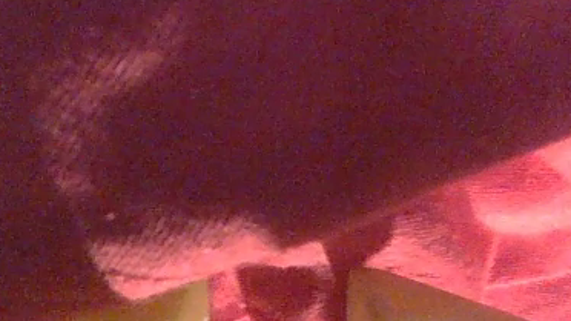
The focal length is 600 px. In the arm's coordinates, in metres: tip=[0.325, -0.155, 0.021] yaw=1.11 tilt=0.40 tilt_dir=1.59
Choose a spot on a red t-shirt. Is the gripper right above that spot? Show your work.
Red t-shirt: pixel (300, 304)
Spot straight below the gripper: (261, 274)
Gap right in the picture ≈ 0.007 m
Gap up in the picture ≈ -0.007 m
Picture right, in the arm's axes = (cos(yaw), sin(yaw)) = (cos(1.11), sin(1.11)) = (0.445, 0.896)
Picture up, in the arm's axes = (-sin(yaw), cos(yaw)) = (-0.896, 0.445)
Move = gap right × picture right + gap up × picture up = 0.007 × (0.445, 0.896) + (-0.007) × (-0.896, 0.445) = (0.009, 0.003) m
New position = tip + move = (0.325, -0.155) + (0.009, 0.003) = (0.334, -0.152) m
Distance to move = √(0.009² + 0.003²) = 0.009 m
Lined up (within 0.02 m)? 0.009 < 0.02, so yes
